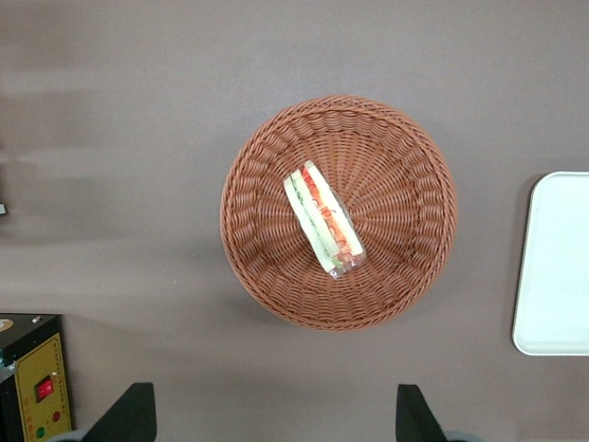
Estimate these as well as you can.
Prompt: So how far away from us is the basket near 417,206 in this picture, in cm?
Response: 54.4

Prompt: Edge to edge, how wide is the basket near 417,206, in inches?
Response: 11.5

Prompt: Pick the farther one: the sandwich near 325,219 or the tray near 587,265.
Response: tray

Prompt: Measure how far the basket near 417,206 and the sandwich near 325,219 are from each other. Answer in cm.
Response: 14.7

